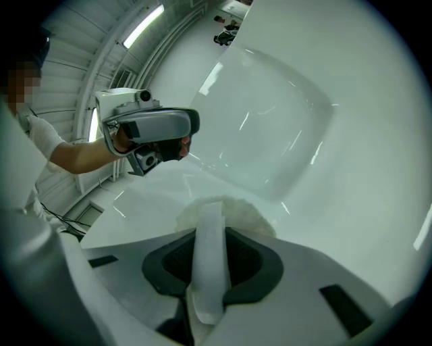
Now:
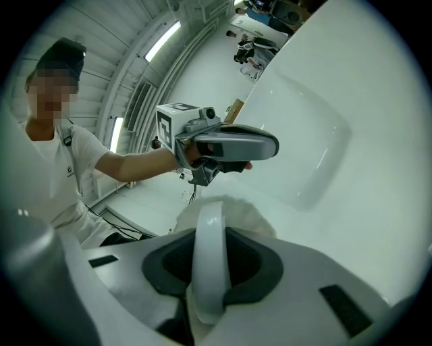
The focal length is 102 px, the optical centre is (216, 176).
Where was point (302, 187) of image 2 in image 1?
[272, 174]
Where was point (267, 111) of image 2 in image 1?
[232, 88]
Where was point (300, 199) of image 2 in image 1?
[268, 188]
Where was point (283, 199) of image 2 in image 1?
[249, 187]
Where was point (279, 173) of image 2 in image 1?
[243, 158]
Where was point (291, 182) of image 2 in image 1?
[258, 169]
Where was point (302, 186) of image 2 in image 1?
[272, 173]
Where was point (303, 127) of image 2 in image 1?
[274, 105]
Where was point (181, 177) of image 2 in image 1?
hidden
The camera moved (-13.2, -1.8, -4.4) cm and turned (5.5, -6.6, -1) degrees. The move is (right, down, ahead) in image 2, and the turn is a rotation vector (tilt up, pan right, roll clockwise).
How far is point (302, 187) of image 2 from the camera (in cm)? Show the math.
Match in image 1: (272, 174)
Lens distortion: too large to triangulate
Estimated depth ≈ 36.5 cm
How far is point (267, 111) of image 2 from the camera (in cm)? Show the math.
Match in image 1: (232, 88)
Lens distortion: too large to triangulate
Estimated depth ≈ 41.2 cm
